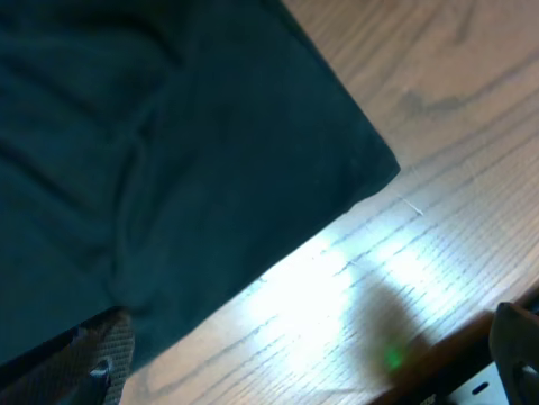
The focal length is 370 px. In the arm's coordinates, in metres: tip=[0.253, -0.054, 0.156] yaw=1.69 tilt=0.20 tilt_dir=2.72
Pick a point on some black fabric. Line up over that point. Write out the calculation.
Black fabric: at (168, 145)
Spot straight below the gripper: (285, 189)
Error right in the image ~ -0.078 m
Error up in the image ~ 0.030 m
Image right, in the arm's axes = (cos(yaw), sin(yaw)) = (cos(1.69), sin(1.69)) = (-0.119, 0.993)
Image up, in the arm's axes = (-sin(yaw), cos(yaw)) = (-0.993, -0.119)
Move = error right * image right + error up * image up = -0.078 * (-0.119, 0.993) + 0.030 * (-0.993, -0.119) = (-0.021, -0.081) m
New position = tip + move = (0.253, -0.054) + (-0.021, -0.081) = (0.232, -0.135) m
Distance to move = sqrt((-0.021)**2 + (-0.081)**2) = 0.084 m
Lined up already (within 0.02 m)? 0.084 >= 0.02, so no
